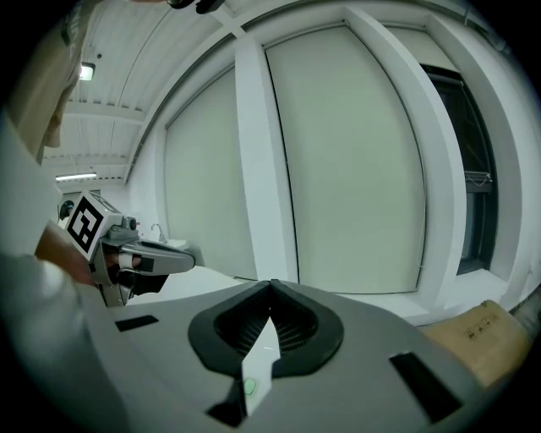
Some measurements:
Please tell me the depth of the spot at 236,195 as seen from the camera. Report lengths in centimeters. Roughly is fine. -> 96
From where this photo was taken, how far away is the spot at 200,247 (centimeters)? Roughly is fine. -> 128
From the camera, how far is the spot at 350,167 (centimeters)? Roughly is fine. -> 59
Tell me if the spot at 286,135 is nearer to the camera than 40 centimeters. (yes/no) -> no
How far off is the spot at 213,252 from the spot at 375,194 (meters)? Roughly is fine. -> 1.36
